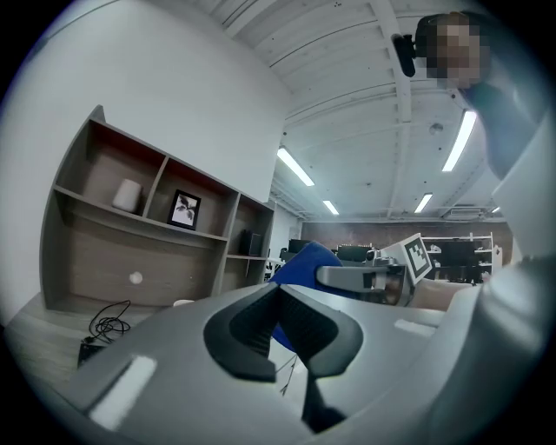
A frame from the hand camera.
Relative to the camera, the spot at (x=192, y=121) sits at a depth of 495 mm.
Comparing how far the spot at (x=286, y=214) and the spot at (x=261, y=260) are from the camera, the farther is the spot at (x=286, y=214).
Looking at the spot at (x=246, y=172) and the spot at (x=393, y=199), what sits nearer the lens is the spot at (x=246, y=172).
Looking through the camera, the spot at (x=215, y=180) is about 473 mm away.
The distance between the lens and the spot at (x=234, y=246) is 698 mm.
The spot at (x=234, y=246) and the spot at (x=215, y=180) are 375 mm apart.
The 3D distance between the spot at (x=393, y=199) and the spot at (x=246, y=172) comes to 4453 mm.
